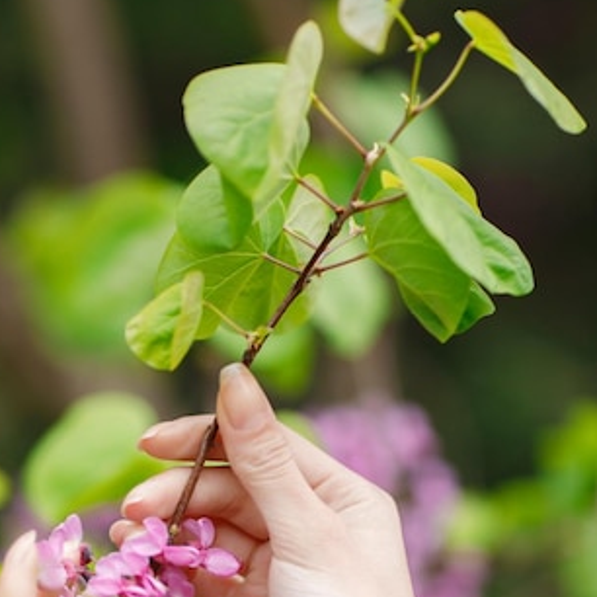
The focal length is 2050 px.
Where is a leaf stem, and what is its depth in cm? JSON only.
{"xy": [274, 320], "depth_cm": 61.4}
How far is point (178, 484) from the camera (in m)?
0.67
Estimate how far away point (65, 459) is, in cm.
77.2
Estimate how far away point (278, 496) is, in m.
0.65
